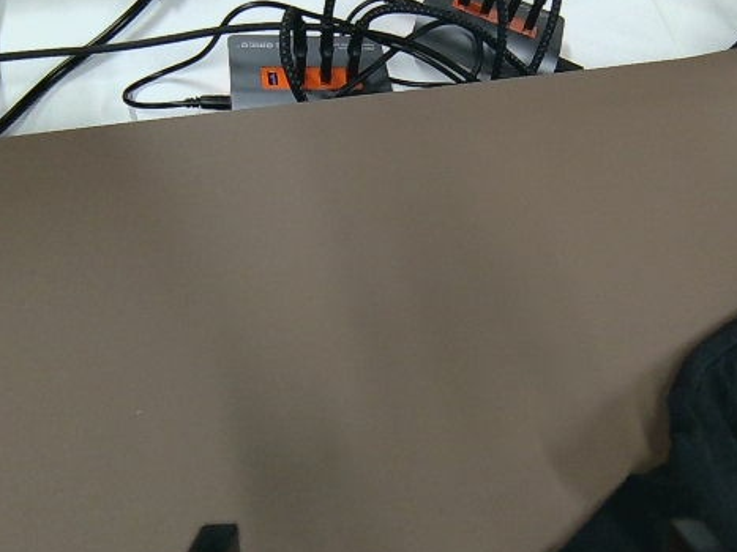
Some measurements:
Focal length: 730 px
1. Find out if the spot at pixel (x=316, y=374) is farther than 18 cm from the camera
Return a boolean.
True
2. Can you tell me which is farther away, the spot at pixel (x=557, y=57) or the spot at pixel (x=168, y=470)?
The spot at pixel (x=557, y=57) is deeper.
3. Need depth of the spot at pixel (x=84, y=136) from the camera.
Roughly 32.8 cm.
